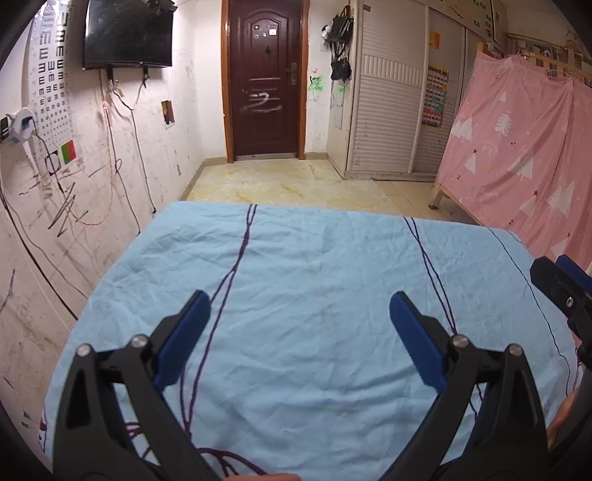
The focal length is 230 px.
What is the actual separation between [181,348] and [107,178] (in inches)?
41.78

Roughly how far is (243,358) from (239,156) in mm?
2611

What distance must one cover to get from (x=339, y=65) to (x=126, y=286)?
2.036 metres

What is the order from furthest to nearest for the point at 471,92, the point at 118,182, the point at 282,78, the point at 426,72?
the point at 282,78
the point at 426,72
the point at 471,92
the point at 118,182

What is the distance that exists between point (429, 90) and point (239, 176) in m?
2.130

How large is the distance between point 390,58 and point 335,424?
225.9 cm

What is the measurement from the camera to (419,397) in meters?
0.110

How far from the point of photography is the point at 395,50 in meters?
1.380

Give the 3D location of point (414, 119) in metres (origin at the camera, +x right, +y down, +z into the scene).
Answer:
(1.118, -1.117, 1.824)

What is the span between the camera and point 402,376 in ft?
0.412

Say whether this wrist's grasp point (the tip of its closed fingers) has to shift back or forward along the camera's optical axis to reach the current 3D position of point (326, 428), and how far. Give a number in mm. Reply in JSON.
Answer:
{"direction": "back", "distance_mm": 31}

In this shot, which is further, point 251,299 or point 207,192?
point 207,192

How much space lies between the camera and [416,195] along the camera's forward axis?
1.975 m

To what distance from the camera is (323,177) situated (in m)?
2.178

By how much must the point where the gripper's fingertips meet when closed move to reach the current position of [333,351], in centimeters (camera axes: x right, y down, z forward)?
(2.4, 4.8, 1.5)

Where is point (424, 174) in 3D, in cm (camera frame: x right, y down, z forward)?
(139.1, -66.5, 221.4)

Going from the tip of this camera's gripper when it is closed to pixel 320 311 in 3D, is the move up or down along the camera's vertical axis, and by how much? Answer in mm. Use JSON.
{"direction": "down", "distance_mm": 26}

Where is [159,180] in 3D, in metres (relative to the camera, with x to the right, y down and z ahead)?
(-0.927, -0.352, 1.273)

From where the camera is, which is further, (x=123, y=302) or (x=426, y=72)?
(x=426, y=72)

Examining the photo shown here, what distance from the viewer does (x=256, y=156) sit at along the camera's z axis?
250.6cm

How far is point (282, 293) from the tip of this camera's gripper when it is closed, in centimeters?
5.9

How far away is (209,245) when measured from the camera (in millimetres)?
227

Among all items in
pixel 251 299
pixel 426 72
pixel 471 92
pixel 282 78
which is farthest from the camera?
pixel 282 78

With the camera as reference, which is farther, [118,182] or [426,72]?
[426,72]

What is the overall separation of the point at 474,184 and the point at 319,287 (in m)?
1.691

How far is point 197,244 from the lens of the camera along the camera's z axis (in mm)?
227

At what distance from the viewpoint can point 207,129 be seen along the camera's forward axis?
2177mm
